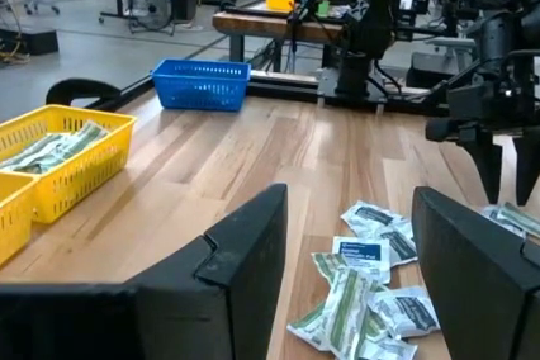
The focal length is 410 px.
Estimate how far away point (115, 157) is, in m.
0.455
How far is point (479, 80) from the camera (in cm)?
45.3
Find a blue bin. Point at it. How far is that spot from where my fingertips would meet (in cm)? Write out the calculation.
Where the fingertips would meet: pixel (357, 212), depth: about 11.0 cm
Blue bin: pixel (203, 85), depth: about 65.9 cm
Forward = object depth - fingertip depth = 65.9 - 11.0 = 54.9 cm
Right of the fingertips: about -19.6 cm
Down from the fingertips: about -10.7 cm
Distance = sqrt(forward^2 + right^2 + down^2) = sqrt(54.9^2 + (-19.6)^2 + (-10.7)^2) = 59.3 cm
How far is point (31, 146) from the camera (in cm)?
44.7
